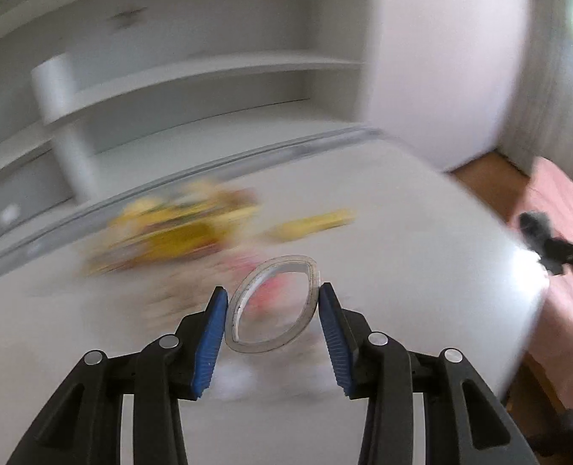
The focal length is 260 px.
From where the picture was taken, point <257, 418> is about 14 cm away.
Point <386, 278> and point <134, 74> are 44 cm apart.
Seen from the camera, point <472, 265> lies at a depth of 23 cm.
Relative to the camera, point <137, 280> sits at a depth of 20 cm.
